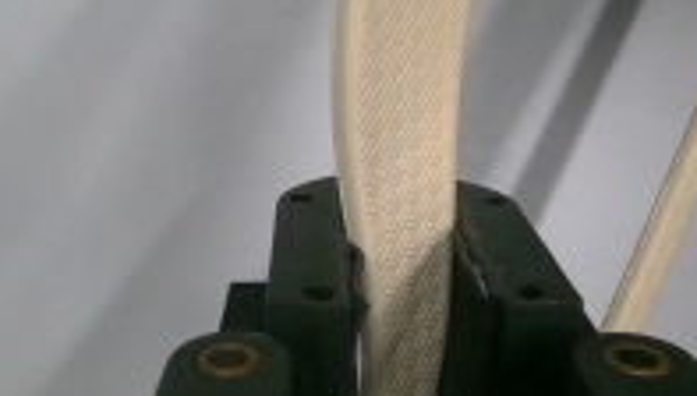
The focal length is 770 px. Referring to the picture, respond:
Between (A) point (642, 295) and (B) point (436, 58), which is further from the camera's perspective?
(A) point (642, 295)

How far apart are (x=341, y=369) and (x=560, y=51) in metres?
0.103

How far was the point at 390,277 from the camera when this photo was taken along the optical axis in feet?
0.278

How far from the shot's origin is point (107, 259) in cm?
12.5

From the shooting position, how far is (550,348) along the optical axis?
0.074m

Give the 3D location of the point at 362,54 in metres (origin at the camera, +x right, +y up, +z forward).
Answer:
(0.001, 0.014, 0.078)

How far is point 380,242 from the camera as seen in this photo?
3.30 inches

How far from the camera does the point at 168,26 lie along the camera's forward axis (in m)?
0.139

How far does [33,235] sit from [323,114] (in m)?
0.054

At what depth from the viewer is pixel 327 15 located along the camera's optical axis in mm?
146

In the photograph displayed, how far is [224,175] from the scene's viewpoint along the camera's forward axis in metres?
0.134

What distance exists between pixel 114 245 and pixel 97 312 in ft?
0.037

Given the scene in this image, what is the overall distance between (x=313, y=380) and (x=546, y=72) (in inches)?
3.92

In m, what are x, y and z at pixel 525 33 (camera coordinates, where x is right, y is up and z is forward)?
(0.035, 0.032, 0.155)

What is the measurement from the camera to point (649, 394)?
2.52 inches

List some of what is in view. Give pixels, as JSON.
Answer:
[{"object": "hanger", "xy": [408, 51]}]
